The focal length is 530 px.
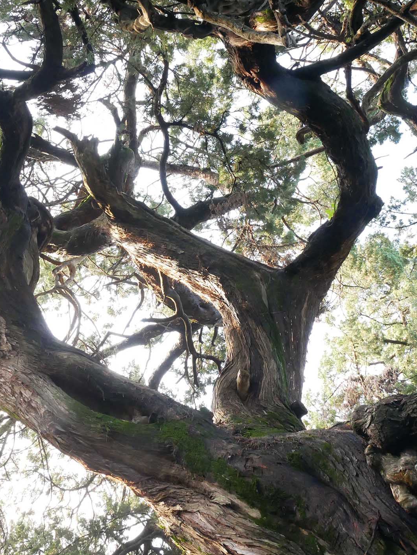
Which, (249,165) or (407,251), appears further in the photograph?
(407,251)

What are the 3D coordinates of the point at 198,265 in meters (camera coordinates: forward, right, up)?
(4.56, -0.09, 0.11)

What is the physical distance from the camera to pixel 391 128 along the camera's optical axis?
6.54 m

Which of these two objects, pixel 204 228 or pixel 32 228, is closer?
pixel 32 228

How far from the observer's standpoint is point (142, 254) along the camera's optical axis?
498cm

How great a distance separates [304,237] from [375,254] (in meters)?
1.54

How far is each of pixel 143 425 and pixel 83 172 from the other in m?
2.36

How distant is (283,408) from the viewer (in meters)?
3.80

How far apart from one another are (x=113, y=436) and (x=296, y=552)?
1168mm

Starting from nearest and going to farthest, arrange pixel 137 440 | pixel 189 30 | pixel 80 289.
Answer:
pixel 137 440 → pixel 189 30 → pixel 80 289

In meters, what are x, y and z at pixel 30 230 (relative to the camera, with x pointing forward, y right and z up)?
(4.47, -1.51, 0.40)

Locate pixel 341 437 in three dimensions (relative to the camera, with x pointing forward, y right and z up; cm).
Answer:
(297, 73, -87)

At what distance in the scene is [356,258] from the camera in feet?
27.8

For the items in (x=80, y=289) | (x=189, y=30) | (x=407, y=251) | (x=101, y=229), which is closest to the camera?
(x=189, y=30)

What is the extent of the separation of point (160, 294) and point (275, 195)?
5.43 ft

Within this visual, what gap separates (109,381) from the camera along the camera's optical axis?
11.9 ft

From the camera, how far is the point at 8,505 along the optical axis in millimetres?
7947

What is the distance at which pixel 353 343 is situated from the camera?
9.14 metres

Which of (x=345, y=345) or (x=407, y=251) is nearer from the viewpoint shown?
(x=407, y=251)

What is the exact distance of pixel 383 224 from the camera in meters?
7.00

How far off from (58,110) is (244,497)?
12.7 ft

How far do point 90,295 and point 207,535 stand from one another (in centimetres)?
603

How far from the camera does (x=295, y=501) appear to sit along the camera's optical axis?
8.63ft
